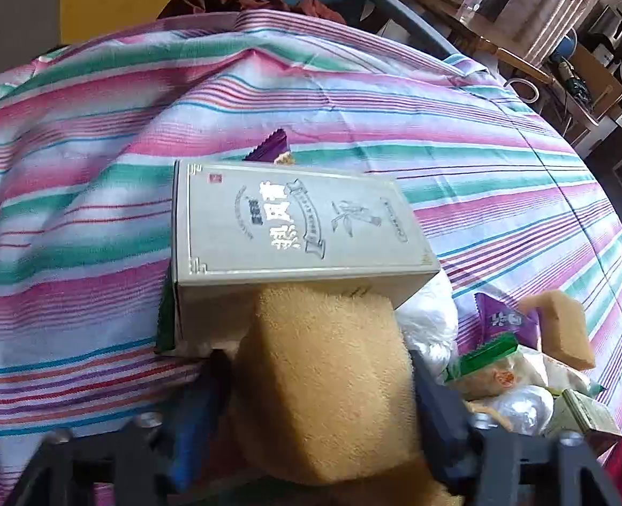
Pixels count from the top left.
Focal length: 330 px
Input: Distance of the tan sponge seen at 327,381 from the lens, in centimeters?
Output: Its depth is about 8.2 cm.
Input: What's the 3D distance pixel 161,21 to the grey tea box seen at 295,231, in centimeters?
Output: 33.0 cm
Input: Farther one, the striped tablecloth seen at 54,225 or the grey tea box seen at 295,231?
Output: The striped tablecloth is more distant.
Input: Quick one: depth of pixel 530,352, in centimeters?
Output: Close to 13.9 cm.
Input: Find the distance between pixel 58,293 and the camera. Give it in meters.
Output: Roughly 0.128 m.
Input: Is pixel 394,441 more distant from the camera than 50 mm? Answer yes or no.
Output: yes
